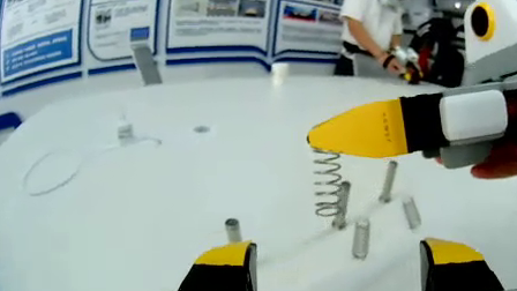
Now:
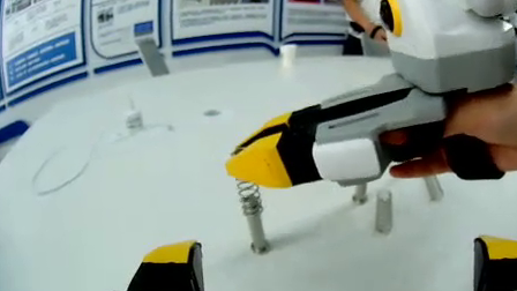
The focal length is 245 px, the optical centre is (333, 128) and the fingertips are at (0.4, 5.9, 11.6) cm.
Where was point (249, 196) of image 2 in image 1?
[231, 219]
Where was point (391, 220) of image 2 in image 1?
[369, 246]
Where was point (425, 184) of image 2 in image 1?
[403, 212]
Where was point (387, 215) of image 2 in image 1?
[365, 241]
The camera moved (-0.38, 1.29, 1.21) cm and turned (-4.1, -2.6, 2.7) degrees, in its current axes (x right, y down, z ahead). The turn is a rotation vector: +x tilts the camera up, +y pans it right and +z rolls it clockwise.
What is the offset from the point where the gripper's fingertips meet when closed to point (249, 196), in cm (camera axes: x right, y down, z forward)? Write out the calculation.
Same point in image 1: (231, 219)
Lens distortion: too large to triangulate
Estimated depth: about 16.9 cm
Right of the camera: about -6.2 cm
Down from the camera: about 5.1 cm
Offset = (right, down, depth) - fingertips = (-6.2, 5.1, 16.9) - (0.4, 5.9, 11.6) = (-6.6, -0.8, 5.3) cm
Would closing now pinch that exact spot? no
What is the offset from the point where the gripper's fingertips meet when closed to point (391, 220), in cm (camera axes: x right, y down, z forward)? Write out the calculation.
Same point in image 1: (369, 246)
Lens distortion: too large to triangulate
Estimated depth: about 22.5 cm
Right of the camera: about 5.7 cm
Down from the camera: about 9.1 cm
Offset = (right, down, depth) - fingertips = (5.7, 9.1, 22.5) - (0.4, 5.9, 11.6) = (5.3, 3.2, 10.9) cm
Would closing now pinch that exact spot? no
